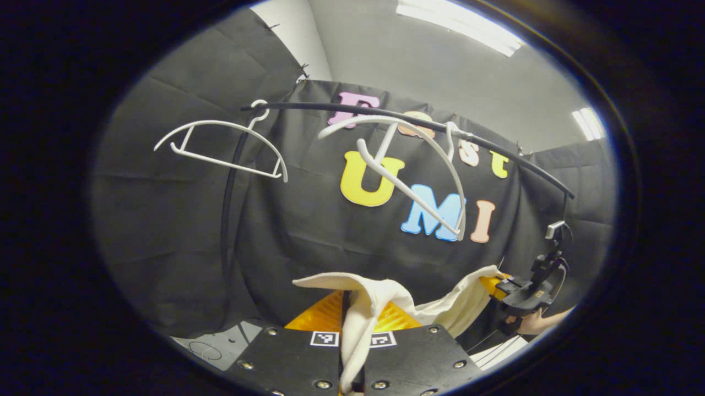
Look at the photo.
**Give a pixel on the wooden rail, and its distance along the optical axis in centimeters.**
I can't answer that: there isn't a wooden rail in the photo.

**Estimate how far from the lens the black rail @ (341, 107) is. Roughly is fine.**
I'd say 29 cm.

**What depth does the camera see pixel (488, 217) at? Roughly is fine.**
About 78 cm.

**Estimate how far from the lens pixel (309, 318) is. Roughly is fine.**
I'd estimate 8 cm.

